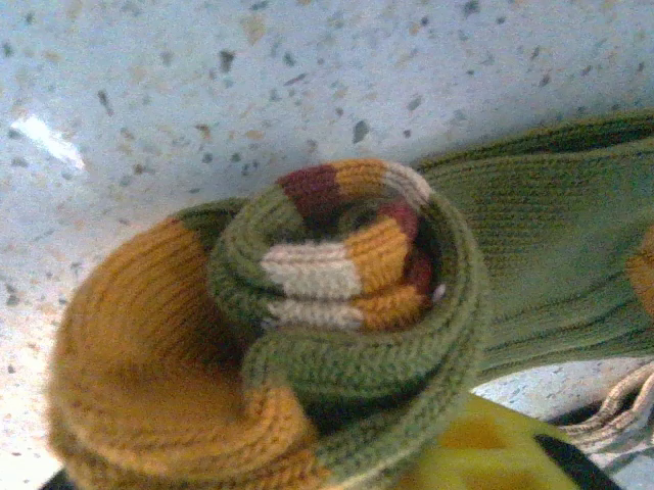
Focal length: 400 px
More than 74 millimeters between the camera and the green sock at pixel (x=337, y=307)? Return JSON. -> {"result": false}
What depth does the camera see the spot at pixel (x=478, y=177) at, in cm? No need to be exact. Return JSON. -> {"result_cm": 8}
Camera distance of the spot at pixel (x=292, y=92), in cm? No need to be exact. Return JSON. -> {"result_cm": 7}
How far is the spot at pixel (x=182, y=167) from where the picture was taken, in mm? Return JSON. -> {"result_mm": 74}
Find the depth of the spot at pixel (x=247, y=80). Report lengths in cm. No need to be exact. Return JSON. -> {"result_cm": 7}
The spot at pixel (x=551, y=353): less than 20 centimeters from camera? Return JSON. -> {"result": true}
